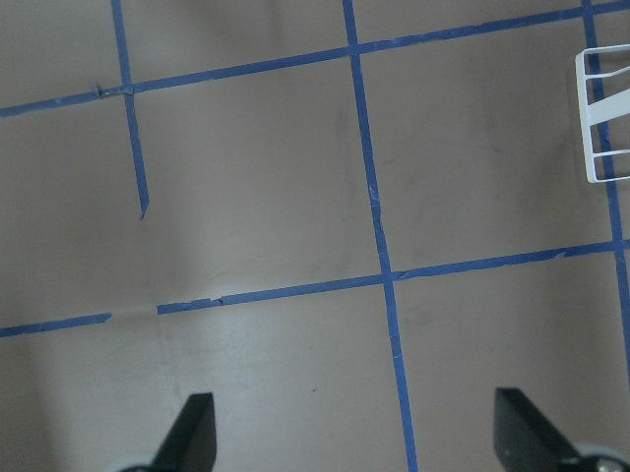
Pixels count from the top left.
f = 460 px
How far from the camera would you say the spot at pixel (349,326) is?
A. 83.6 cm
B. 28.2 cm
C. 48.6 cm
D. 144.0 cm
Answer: C.
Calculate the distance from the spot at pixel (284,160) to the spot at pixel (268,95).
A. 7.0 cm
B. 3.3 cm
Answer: A.
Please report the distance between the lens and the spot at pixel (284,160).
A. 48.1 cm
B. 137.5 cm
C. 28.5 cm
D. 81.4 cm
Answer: A.
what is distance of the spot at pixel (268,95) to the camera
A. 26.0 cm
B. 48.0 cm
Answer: B.
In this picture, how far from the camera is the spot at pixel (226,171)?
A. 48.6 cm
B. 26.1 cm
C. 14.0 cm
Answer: A.
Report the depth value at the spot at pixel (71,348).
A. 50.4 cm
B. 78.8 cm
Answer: A.
